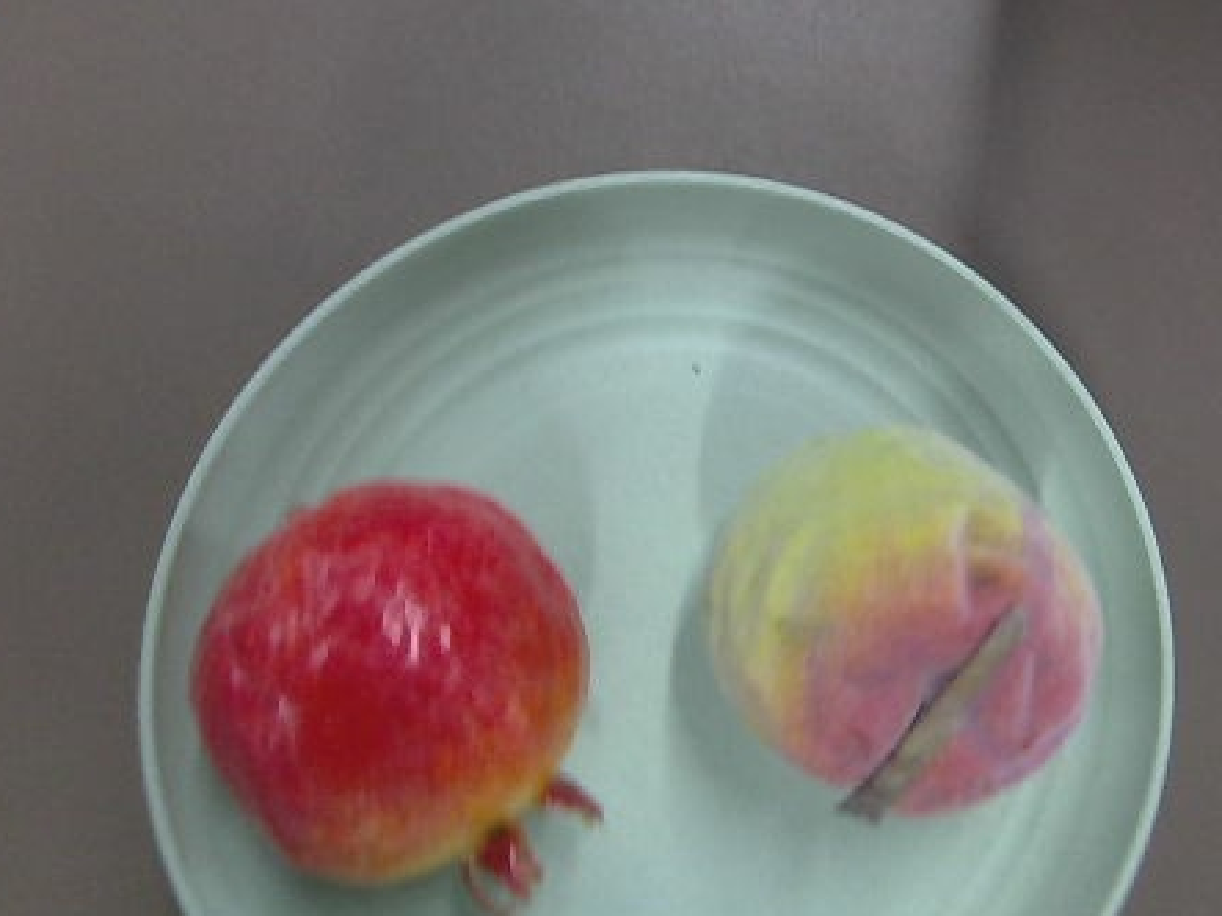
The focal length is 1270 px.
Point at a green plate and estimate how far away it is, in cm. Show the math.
Pixel: (597, 351)
Opposite edges: (161, 558), (1157, 558)
Span in pixels = 1157 - 161 = 996 px
Real span ≈ 22.4 cm
Distance = focal length * real span / span in pixels = 1270 * 22.4 / 996 = 28.6 cm
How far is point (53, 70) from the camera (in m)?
0.309
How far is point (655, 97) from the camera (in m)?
0.326
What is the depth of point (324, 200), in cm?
31.3
